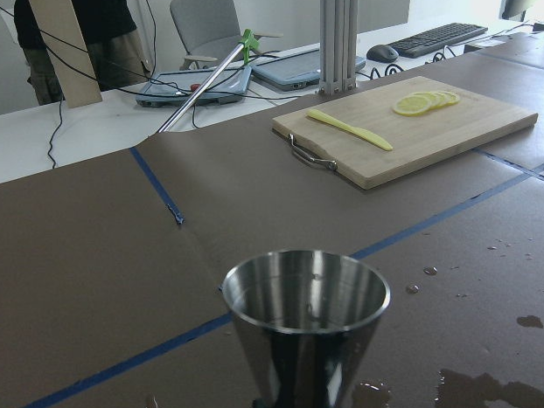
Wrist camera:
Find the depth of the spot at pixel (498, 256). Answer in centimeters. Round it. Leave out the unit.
39
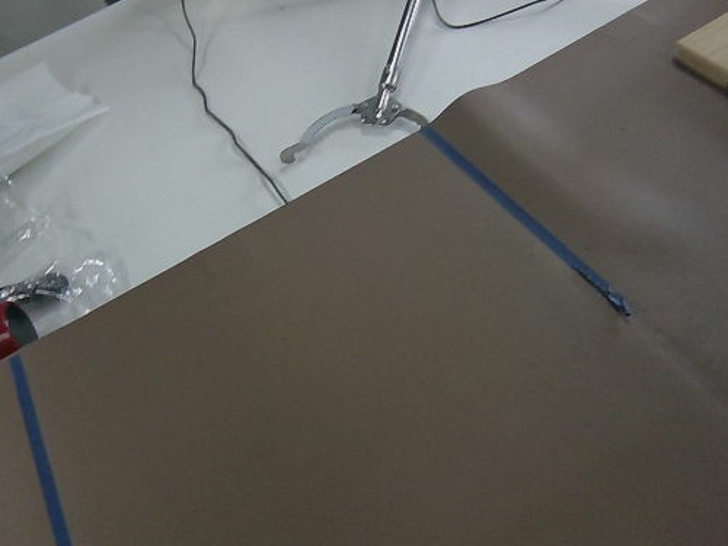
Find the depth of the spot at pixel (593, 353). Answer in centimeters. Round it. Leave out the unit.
43
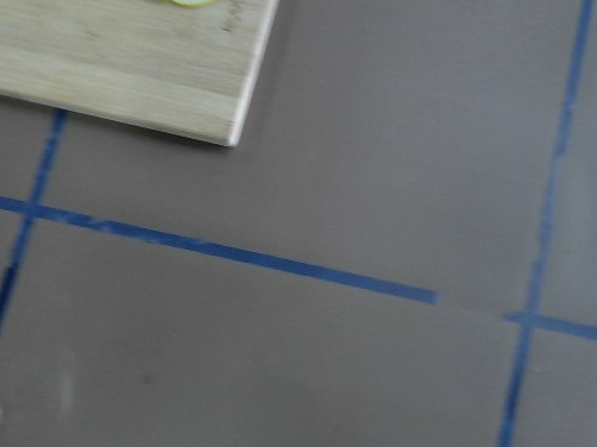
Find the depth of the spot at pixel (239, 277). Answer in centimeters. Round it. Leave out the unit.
43
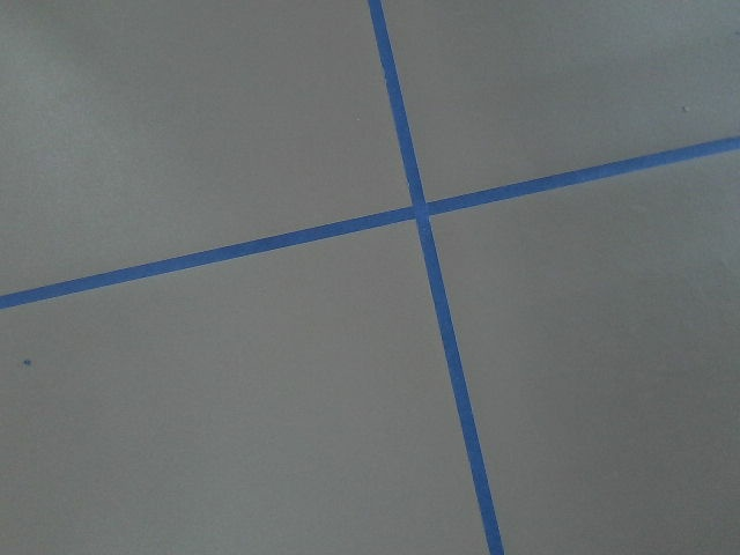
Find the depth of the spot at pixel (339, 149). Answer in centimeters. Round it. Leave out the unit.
40
